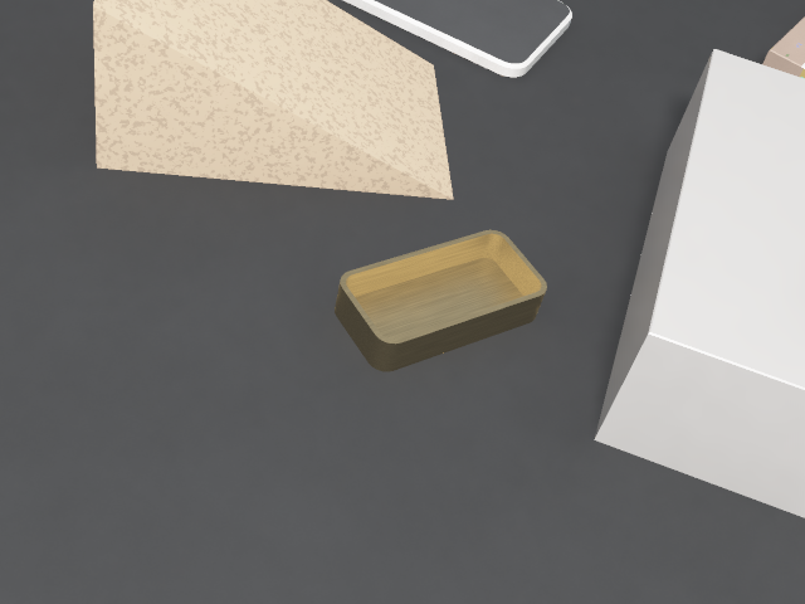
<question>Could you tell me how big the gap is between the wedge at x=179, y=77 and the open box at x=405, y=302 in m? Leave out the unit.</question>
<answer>0.035</answer>
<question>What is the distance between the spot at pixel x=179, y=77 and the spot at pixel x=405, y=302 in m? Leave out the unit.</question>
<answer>0.121</answer>
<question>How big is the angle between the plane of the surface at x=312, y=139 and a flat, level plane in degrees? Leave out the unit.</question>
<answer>90</answer>
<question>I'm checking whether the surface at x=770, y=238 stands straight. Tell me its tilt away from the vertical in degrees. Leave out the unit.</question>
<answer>90</answer>
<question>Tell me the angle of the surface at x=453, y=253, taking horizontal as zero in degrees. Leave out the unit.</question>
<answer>90</answer>
